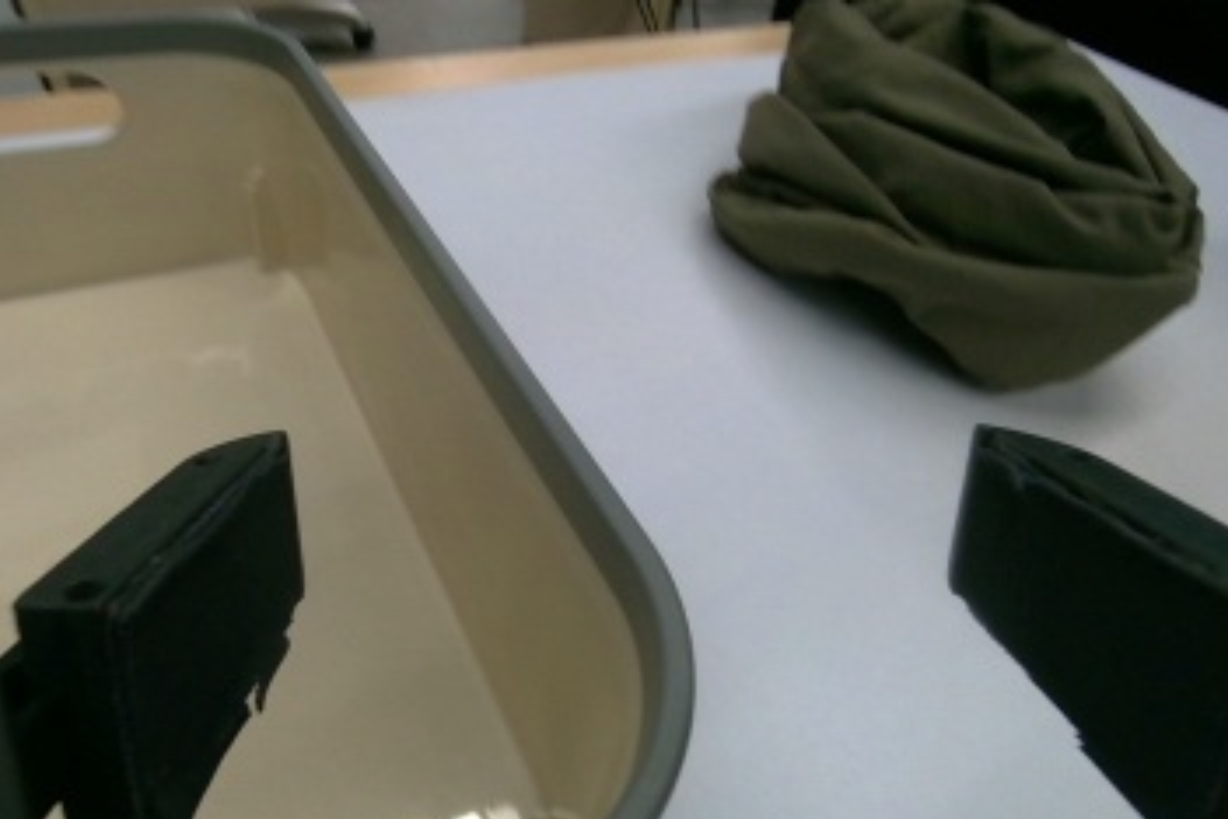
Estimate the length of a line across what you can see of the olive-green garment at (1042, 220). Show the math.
Actual span ≈ 16.9 cm
Endpoints: (780, 82), (1188, 298)
Span in the image = √((1188 - 780)² + (298 - 82)²) = 462 px
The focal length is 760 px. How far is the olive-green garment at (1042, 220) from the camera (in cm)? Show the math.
Depth = focal length · actual span / span in the image = 760 · 16.9 / 462 = 27.8 cm
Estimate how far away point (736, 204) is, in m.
0.320
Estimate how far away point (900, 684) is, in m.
0.201
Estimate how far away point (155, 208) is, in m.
0.265
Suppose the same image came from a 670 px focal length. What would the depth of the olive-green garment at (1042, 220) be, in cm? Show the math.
Depth = focal length · actual span / span in the image = 670 · 16.9 / 462 = 24.5 cm
